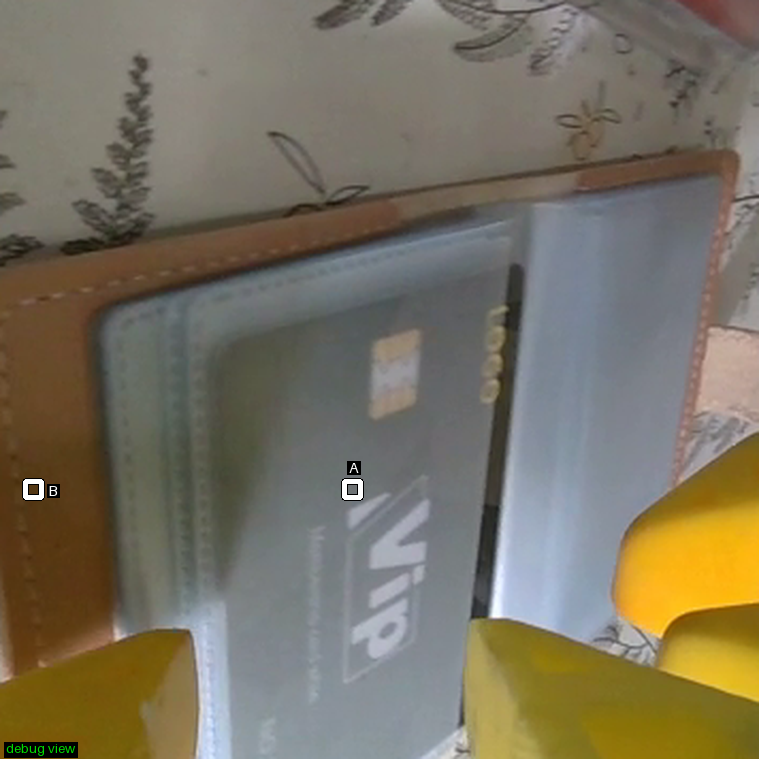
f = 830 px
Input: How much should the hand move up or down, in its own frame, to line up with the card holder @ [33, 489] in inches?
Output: Up by 0.9 inches
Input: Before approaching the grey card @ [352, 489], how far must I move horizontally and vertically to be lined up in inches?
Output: Right by 0.1 inches / up by 0.4 inches
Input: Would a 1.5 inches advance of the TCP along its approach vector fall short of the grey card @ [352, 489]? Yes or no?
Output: No
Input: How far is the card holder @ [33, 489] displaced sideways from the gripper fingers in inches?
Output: Left by 1.2 inches
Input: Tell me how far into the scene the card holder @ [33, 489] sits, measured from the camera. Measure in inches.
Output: Approx. 3.3 inches
